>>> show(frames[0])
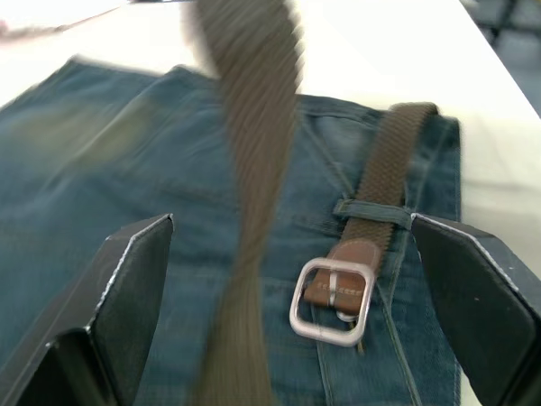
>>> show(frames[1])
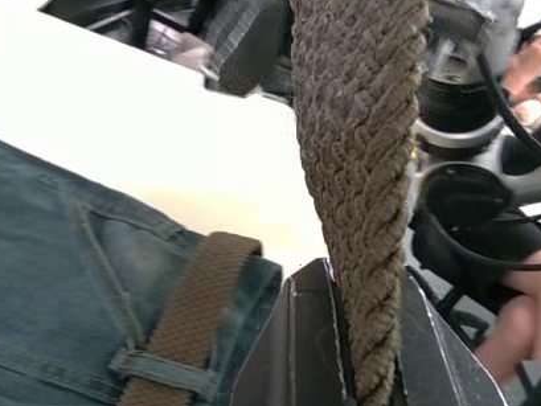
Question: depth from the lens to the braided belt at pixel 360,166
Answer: 6.8 cm

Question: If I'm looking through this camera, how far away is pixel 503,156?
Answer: 35.4 cm

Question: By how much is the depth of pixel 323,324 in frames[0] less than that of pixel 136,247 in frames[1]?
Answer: 13.6 cm

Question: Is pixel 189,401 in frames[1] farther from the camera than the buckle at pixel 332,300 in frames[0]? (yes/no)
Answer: yes

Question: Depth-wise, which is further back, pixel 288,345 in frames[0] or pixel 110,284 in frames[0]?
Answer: pixel 288,345 in frames[0]

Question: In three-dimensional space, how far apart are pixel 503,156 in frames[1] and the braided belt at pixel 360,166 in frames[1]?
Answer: 32.3 cm

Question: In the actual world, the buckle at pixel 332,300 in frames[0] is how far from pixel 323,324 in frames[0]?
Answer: 1.4 cm

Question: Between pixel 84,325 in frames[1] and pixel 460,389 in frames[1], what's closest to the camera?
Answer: pixel 460,389 in frames[1]

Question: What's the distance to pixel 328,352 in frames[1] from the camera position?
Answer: 6.3 cm

